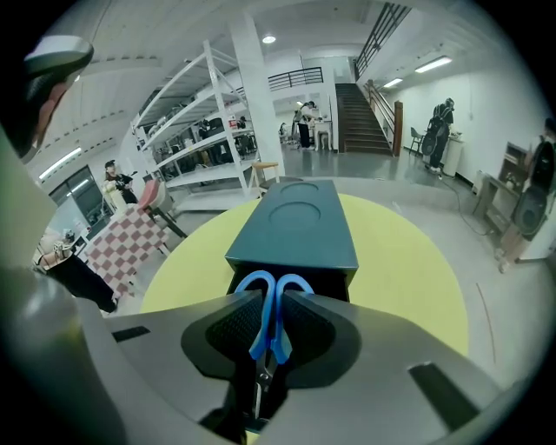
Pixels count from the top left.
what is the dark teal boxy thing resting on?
a round yellow table
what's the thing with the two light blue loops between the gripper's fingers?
a pair of scissors
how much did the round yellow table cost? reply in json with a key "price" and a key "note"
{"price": null, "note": "can't tell the price from the photo"}
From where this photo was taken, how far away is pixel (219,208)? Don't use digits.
one hundred sixty-eight centimetres
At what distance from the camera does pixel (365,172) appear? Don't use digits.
one hundred forty-seven centimetres
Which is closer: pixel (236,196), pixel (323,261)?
pixel (323,261)
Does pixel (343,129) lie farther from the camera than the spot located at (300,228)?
yes
